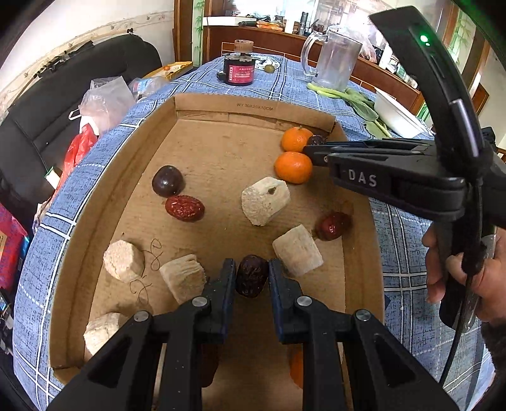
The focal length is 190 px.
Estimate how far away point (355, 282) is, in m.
0.12
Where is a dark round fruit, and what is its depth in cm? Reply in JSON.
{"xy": [167, 185], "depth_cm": 14.3}
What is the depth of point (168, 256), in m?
0.13
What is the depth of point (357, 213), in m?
0.14
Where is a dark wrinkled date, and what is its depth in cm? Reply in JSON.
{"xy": [251, 280], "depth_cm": 11.3}
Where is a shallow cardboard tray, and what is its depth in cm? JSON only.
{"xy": [94, 202], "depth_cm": 11.0}
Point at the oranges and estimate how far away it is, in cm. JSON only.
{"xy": [293, 167], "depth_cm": 15.6}
